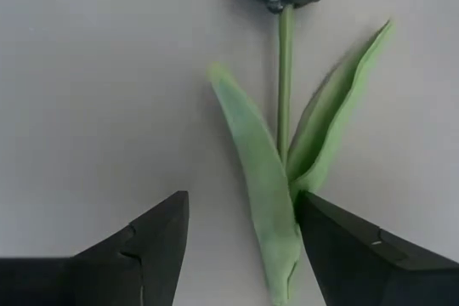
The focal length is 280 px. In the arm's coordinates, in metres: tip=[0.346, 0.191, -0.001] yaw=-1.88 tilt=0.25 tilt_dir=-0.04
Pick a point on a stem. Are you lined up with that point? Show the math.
Stem: pixel (286, 16)
Going straight down, the gripper lands at: (247, 201)
Offset right in the image ≈ 0.012 m
Offset up in the image ≈ 0.068 m
Image right, in the arm's axes = (cos(yaw), sin(yaw)) = (cos(-1.88), sin(-1.88)) = (-0.304, -0.953)
Image up, in the arm's axes = (-sin(yaw), cos(yaw)) = (0.953, -0.304)
Move = offset right × image right + offset up × image up = 0.012 × (-0.304, -0.953) + 0.068 × (0.953, -0.304) = (0.061, -0.032) m
Goal = tip + move = (0.346, 0.191) + (0.061, -0.032) = (0.407, 0.159) m
Length of the move = √(0.061² + (-0.032)²) = 0.069 m
Lined up (within 0.02 m)? 0.069 ≥ 0.02, so no
